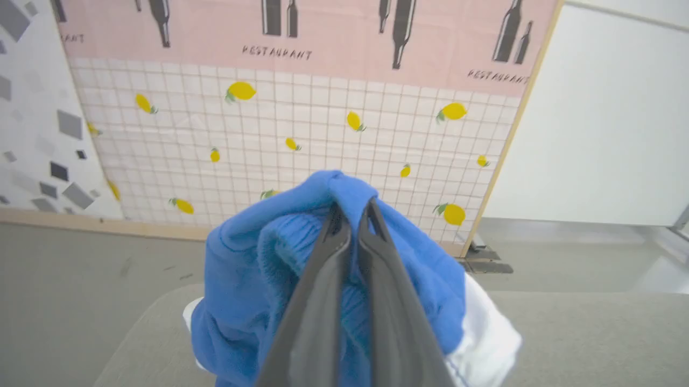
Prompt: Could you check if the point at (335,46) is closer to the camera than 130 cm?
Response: yes

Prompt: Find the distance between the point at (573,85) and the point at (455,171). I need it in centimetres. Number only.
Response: 53.3

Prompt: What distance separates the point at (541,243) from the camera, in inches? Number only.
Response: 44.6

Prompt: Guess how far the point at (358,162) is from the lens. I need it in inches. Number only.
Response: 32.1

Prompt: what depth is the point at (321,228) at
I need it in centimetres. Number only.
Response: 8.8

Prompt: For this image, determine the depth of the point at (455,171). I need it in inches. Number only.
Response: 32.7

